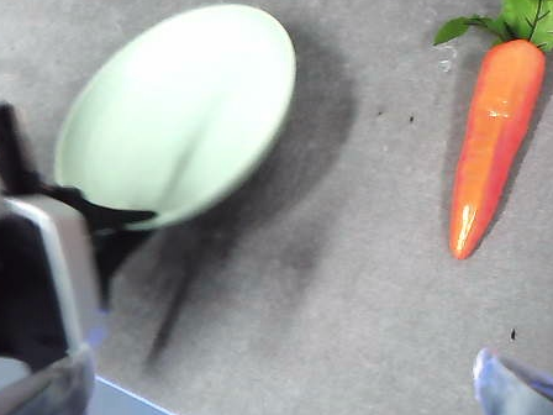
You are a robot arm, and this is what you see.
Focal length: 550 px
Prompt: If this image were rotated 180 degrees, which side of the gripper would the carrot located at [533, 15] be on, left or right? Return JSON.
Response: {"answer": "left"}

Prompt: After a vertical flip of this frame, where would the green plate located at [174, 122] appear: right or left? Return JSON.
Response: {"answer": "left"}

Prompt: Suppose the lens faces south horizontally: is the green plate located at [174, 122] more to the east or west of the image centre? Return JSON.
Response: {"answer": "east"}

